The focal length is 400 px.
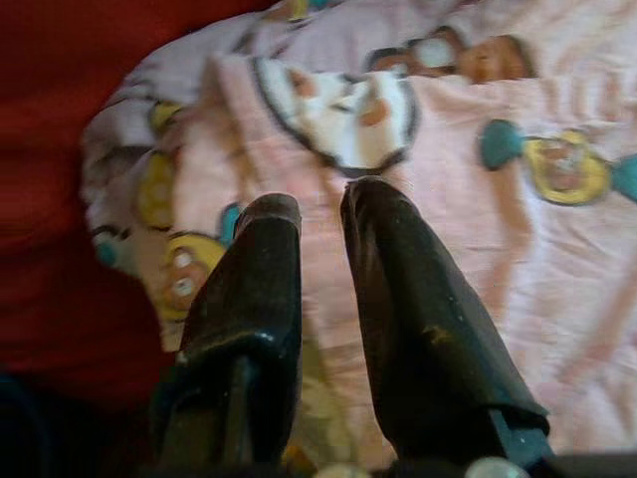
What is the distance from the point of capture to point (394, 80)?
1.115 feet

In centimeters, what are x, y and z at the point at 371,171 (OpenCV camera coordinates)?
(4.1, -4.8, 29.8)

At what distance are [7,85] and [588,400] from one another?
0.48m

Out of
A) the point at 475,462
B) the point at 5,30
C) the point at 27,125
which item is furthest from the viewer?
the point at 27,125

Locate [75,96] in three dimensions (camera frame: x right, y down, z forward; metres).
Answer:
(-0.226, -0.131, 0.368)

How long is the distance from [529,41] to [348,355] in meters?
0.37

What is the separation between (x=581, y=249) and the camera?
11.41 inches

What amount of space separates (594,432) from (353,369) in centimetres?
15.6

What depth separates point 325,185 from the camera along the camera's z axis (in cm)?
29.3

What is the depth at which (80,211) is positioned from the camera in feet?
1.45

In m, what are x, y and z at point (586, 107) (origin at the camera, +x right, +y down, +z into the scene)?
(0.234, -0.111, 0.339)

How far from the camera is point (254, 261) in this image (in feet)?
0.21

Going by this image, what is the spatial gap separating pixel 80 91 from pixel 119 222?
0.13 m

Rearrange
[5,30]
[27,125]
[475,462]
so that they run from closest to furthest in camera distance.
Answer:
1. [475,462]
2. [5,30]
3. [27,125]

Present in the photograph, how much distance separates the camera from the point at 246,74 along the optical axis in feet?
0.98

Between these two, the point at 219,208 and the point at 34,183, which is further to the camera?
the point at 34,183

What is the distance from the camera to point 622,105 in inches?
13.02

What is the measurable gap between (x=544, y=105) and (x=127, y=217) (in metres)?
0.40

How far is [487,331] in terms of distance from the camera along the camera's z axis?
6.9 cm

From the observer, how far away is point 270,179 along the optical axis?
0.961 feet

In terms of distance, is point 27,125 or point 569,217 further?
point 27,125

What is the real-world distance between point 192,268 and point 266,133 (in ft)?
0.37

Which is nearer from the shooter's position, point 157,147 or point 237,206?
point 237,206
